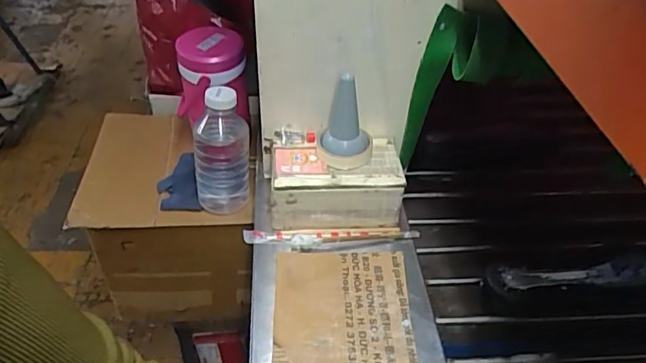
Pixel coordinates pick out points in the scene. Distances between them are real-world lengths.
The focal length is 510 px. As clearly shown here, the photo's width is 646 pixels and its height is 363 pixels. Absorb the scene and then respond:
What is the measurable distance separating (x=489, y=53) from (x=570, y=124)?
372mm

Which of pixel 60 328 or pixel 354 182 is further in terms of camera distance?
pixel 354 182

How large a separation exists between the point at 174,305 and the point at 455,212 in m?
0.599

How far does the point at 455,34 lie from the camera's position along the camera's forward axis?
0.704 meters

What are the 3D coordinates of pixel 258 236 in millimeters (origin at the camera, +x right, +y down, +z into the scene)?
(-97, 82, 762)

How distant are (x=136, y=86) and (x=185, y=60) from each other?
2.057m

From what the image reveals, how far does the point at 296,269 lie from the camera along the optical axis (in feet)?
2.329

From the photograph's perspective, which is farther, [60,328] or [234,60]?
[234,60]

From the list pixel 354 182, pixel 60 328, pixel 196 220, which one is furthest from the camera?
pixel 196 220

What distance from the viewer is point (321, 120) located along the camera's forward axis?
78.8cm

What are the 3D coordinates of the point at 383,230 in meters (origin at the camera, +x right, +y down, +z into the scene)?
(0.091, 0.075, 0.777)

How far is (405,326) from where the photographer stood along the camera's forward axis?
648mm

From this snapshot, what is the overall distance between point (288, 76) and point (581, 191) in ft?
1.909

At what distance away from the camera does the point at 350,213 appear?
2.509 ft

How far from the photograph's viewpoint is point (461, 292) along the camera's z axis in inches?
35.07

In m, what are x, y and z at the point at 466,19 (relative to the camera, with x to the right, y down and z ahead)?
(0.189, -0.213, 0.671)

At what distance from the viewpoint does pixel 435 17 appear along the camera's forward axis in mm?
687

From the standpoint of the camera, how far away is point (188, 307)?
107.0cm

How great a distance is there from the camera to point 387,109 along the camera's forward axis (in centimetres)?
80.5

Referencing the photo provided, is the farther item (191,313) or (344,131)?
(191,313)

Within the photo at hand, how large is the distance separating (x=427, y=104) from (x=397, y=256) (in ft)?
0.788

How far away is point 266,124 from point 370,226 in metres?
0.236

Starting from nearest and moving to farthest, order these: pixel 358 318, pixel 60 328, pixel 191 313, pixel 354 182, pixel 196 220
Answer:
1. pixel 60 328
2. pixel 358 318
3. pixel 354 182
4. pixel 196 220
5. pixel 191 313
